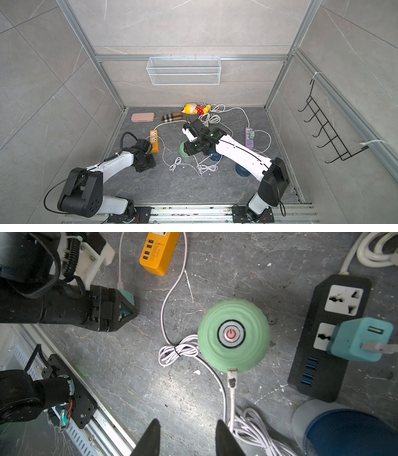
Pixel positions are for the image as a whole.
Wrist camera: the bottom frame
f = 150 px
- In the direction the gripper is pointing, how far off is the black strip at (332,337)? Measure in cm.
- Approx. 11.6 cm
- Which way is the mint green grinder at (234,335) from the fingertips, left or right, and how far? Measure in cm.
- 4.6 cm to the right
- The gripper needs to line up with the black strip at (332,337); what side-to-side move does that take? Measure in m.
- 0.187 m to the right
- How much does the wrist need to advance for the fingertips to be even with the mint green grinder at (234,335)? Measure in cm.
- Approx. 8.1 cm
